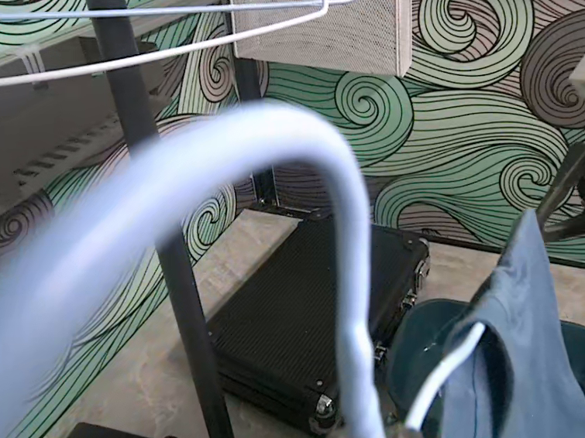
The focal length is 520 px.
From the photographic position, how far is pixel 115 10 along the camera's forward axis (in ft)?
1.051

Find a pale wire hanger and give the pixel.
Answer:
(261, 126)

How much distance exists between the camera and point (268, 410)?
64.8 cm

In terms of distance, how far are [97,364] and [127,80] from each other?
51.6 centimetres

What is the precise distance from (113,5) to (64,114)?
0.171 metres

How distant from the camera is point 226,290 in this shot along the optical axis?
837 mm

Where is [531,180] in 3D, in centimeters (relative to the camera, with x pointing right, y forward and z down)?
(39.0, 80.0, -5.8)

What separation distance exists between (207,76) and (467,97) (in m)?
0.424

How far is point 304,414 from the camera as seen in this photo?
0.603m

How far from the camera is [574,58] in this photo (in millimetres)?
667

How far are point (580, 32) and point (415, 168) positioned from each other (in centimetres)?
34.0

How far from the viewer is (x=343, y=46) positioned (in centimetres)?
72.5

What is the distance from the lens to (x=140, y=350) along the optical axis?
77.4cm

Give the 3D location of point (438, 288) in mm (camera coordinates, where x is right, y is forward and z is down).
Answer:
(220, 767, 94)

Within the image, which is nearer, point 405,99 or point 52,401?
point 52,401

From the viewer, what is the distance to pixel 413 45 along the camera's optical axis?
0.769m

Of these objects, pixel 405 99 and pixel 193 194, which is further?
pixel 405 99
